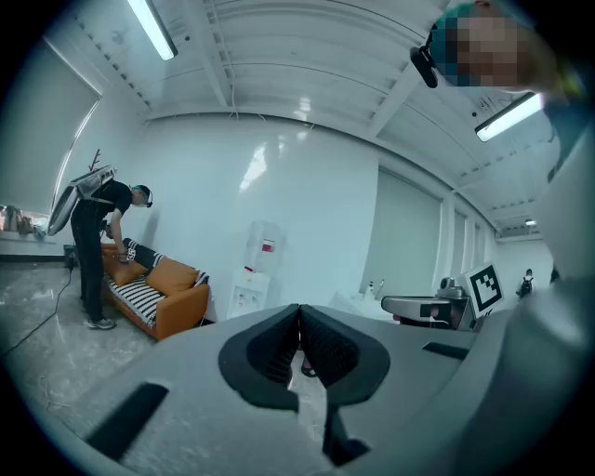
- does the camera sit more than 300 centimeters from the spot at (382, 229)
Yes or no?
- No.
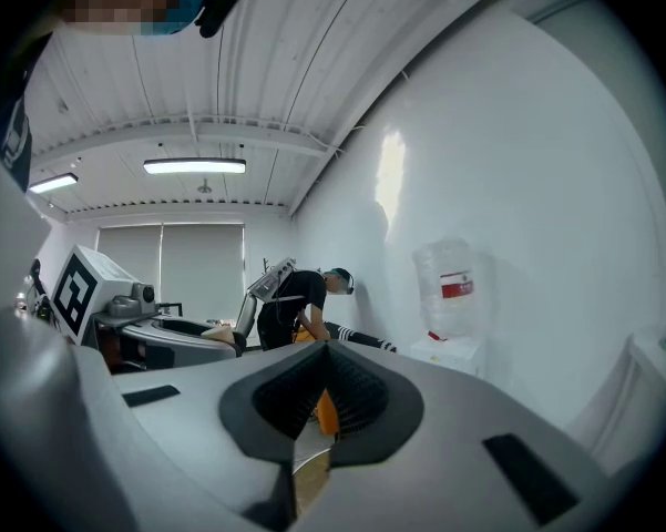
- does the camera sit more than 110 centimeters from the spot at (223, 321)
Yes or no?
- Yes.
